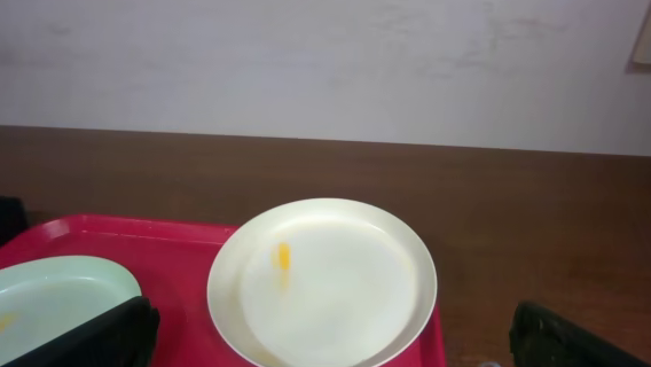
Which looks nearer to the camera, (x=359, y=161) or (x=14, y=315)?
(x=14, y=315)

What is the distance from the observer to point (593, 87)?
52.6 centimetres

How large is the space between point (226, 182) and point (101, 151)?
0.25 metres

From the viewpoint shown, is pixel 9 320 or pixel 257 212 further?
pixel 257 212

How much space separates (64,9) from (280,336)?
62.1cm

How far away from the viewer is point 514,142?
0.58 m

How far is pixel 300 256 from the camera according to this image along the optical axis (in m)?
0.35

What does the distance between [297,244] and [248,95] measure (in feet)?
1.10

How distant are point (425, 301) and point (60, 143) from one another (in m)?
0.65

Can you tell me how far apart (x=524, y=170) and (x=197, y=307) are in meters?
0.47

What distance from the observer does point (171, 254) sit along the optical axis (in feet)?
1.23

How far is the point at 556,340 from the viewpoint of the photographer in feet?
0.25

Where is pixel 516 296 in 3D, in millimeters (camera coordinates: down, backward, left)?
(100, -324, -169)

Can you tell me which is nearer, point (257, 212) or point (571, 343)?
point (571, 343)

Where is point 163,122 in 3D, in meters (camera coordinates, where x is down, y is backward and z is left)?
(-0.108, -0.656, 0.285)

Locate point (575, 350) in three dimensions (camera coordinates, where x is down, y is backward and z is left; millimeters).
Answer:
(32, -70, -48)

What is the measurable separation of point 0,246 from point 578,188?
0.66 metres

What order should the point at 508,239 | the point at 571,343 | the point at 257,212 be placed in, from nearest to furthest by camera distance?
the point at 571,343
the point at 508,239
the point at 257,212

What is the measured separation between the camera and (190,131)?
65.7cm

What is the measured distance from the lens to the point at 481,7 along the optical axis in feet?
1.63

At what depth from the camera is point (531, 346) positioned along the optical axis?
0.278 ft

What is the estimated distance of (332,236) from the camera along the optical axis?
36.7cm

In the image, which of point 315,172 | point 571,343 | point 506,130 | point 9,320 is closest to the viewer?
point 571,343
